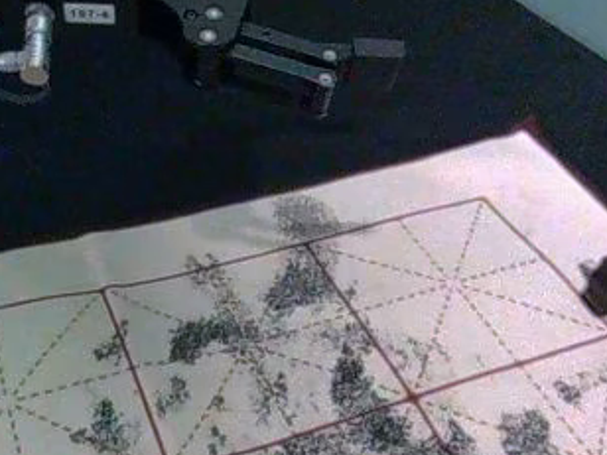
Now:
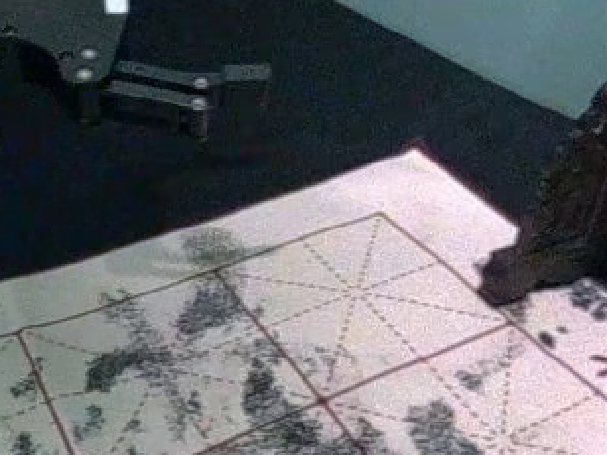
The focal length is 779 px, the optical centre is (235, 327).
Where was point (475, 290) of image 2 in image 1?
[579, 294]
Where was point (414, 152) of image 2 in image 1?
[523, 135]
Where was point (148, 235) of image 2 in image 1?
[239, 198]
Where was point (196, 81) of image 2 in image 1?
[324, 53]
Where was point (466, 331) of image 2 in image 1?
[567, 339]
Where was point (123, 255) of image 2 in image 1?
[212, 217]
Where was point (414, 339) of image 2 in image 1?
[512, 341]
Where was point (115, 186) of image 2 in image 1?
[206, 141]
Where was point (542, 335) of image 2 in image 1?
out of view
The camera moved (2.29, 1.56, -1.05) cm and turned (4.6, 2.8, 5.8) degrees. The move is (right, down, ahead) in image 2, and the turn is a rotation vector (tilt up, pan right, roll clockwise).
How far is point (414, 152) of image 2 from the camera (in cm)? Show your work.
Same point in image 1: (523, 135)
Lens distortion: small
With the camera's turn undone = (523, 135) rotated by (-4.6, -2.8, -5.8) degrees = (459, 177)
Parallax in x = 459 - 414 = 45 px
Pixels from centre = 459 - 235 = 224 px
Depth = (focal length × move right - pixels from centre × move ahead) / parallax = (779 × 2.29 - 224 × (-1.05)) / 45 = (1783.91 - (-235.2)) / 45 = 2019.11 / 45 = 44.9 cm
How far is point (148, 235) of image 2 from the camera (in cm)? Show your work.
Same point in image 1: (239, 198)
Lens distortion: small
With the camera's turn undone = (239, 198) rotated by (-4.6, -2.8, -5.8) degrees = (191, 263)
Parallax in x = 191 - 148 = 43 px
Pixels from centre = 191 - 235 = -44 px
Depth = (focal length × move right - pixels from centre × move ahead) / parallax = (779 × 2.29 - (-44) × (-1.05)) / 43 = (1783.91 - 46.2) / 43 = 1737.71 / 43 = 40.4 cm
